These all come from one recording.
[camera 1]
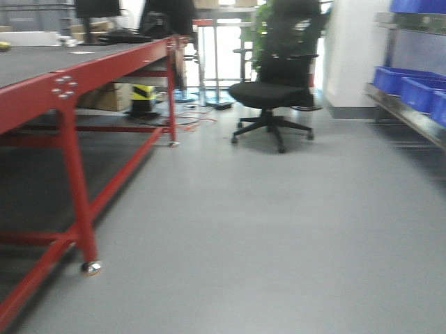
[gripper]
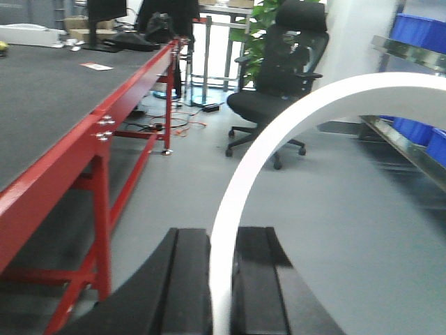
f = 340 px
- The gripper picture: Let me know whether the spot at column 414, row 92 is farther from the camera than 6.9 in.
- no
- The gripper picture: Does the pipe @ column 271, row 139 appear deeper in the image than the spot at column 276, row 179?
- no
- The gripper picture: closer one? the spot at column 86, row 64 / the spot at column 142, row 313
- the spot at column 142, row 313
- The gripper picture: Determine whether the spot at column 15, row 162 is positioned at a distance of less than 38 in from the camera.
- yes
